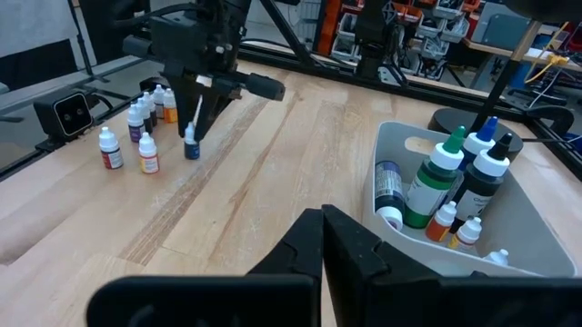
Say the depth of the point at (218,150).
Estimated at 39.1 cm.
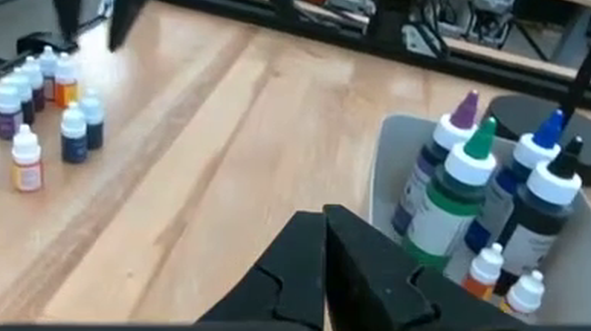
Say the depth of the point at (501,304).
Estimated at 32.7 cm.
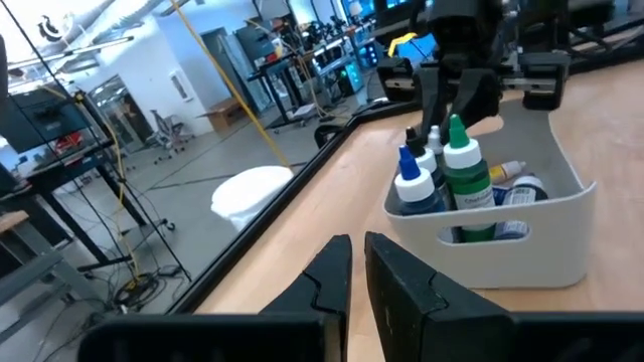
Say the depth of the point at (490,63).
Estimated at 31.8 cm.
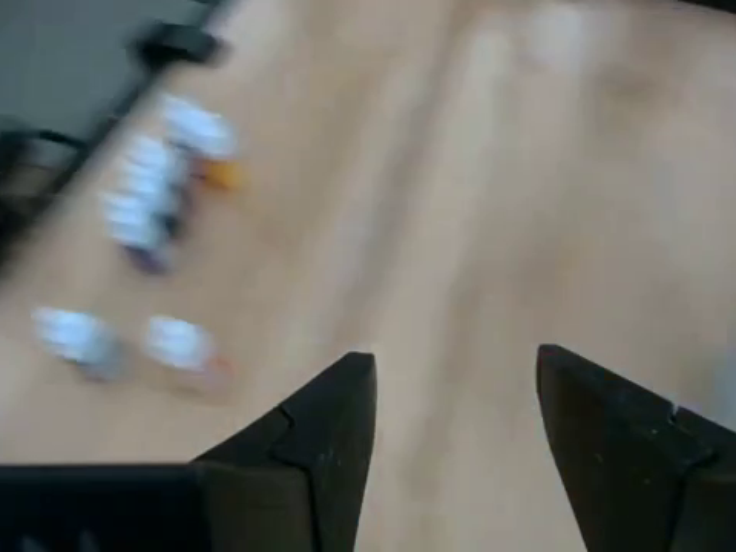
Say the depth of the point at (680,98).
Estimated at 35.6 cm.
